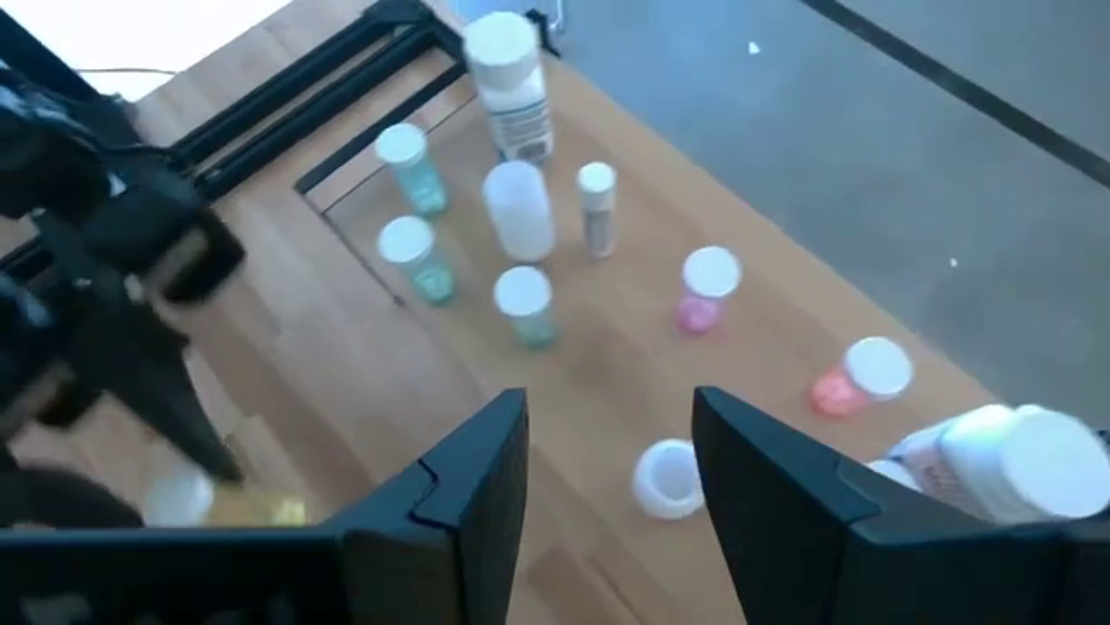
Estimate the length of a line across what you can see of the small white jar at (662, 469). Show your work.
Real size: about 3.3 cm
Edge pixels: (656, 442), (674, 520)
Size in pixels = sqrt((674 - 656)^2 + (520 - 442)^2) = 80 px
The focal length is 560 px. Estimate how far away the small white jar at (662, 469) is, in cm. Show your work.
Depth = focal length * real size / size in pixels = 560 * 3.3 / 80 = 23.1 cm
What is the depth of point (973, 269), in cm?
134.5
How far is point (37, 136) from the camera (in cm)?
44.5
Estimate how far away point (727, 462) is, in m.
0.088
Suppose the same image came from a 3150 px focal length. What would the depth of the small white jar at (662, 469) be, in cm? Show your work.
Depth = focal length * real size / size in pixels = 3150 * 3.3 / 80 = 129.9 cm
